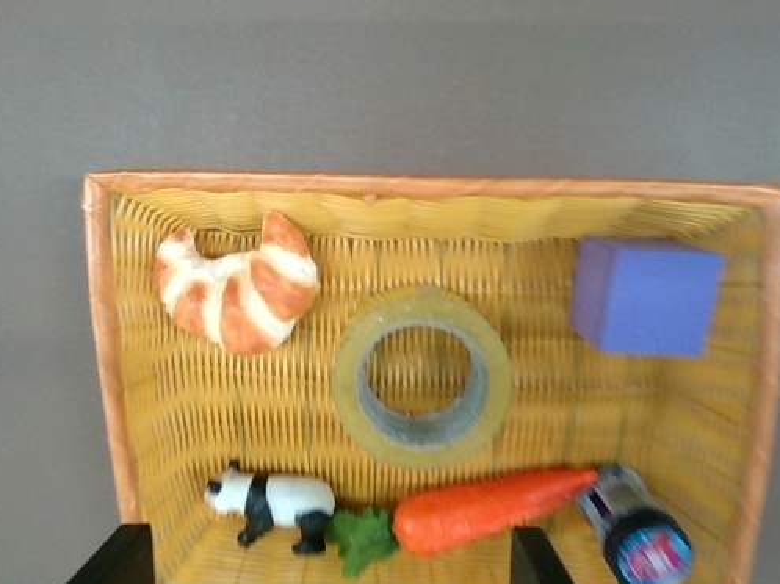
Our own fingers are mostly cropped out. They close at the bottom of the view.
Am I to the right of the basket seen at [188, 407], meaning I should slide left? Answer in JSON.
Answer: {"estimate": true}
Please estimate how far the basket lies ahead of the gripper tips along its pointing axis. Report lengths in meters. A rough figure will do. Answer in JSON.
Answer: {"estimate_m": 0.26}
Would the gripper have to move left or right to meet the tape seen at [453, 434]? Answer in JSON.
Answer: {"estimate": "right"}
